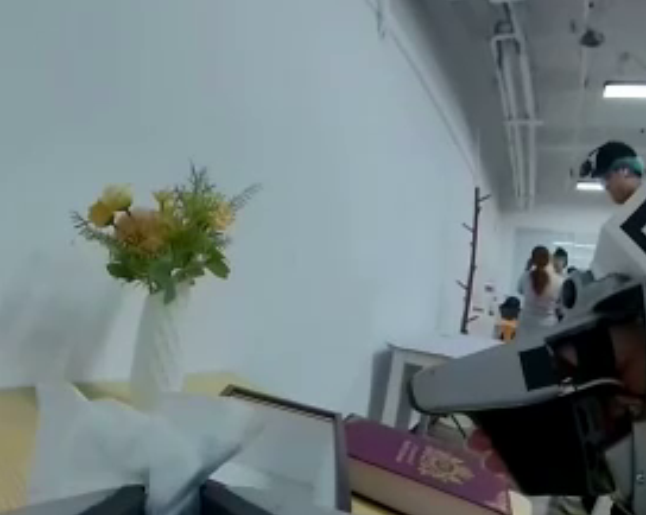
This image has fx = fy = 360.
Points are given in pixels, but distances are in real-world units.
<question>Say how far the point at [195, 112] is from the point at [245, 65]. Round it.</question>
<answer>Approx. 21cm</answer>
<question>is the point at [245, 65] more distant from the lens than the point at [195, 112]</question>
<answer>Yes</answer>
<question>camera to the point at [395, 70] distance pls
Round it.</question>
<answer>Approx. 162cm</answer>
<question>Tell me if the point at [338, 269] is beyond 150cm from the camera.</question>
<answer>No</answer>
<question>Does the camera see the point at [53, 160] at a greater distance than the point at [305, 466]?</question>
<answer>Yes</answer>
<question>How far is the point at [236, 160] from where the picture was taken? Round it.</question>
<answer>Approx. 74cm</answer>
